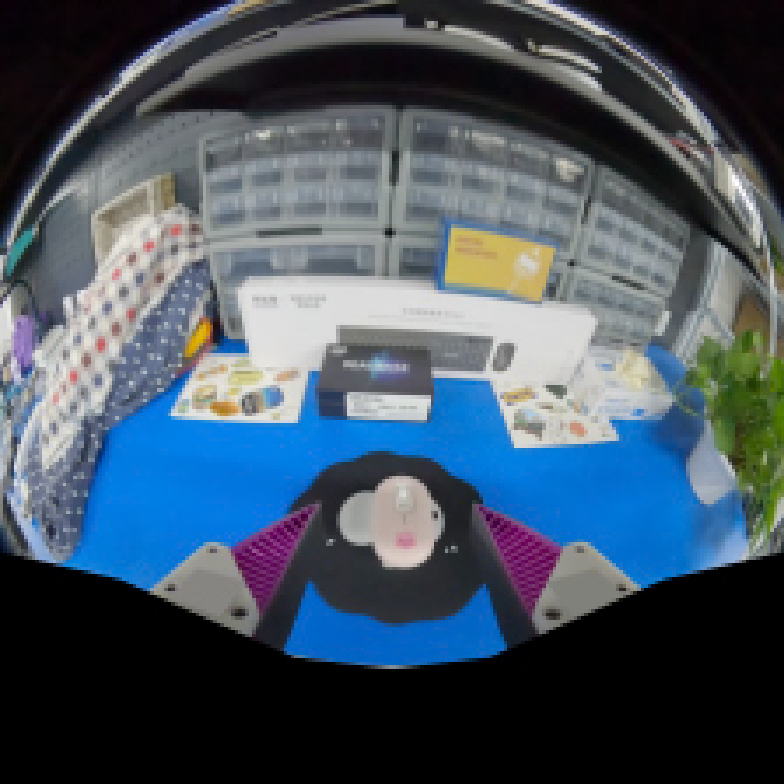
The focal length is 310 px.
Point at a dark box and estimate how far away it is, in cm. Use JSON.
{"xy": [355, 383], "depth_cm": 38.0}
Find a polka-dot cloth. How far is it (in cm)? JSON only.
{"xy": [152, 362], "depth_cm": 36.1}
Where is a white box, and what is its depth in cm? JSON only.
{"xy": [288, 323], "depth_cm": 40.9}
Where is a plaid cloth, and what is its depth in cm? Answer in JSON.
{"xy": [155, 250], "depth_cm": 33.8}
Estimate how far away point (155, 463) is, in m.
0.312
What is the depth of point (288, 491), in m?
0.317
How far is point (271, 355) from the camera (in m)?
0.443
